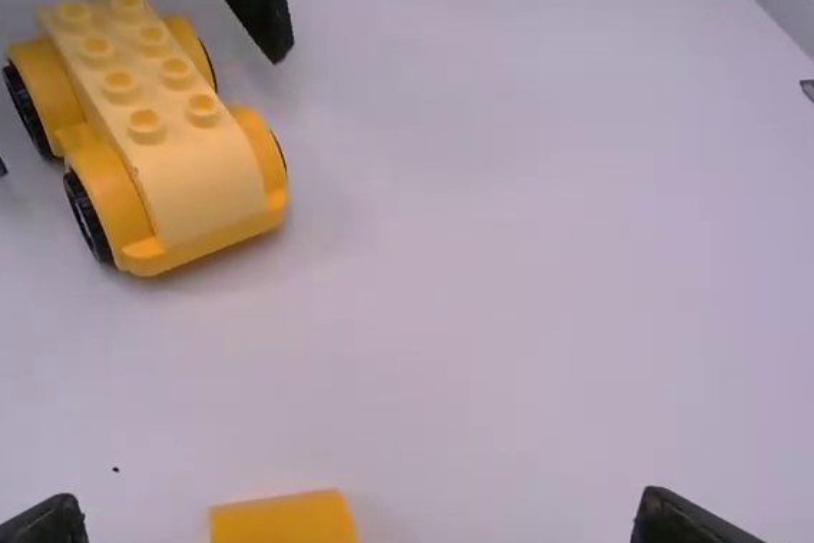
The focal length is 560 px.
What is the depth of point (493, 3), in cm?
28.7
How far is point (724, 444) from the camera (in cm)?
18.2
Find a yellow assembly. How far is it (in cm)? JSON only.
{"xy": [175, 175], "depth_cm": 14.8}
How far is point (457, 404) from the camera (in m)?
0.17
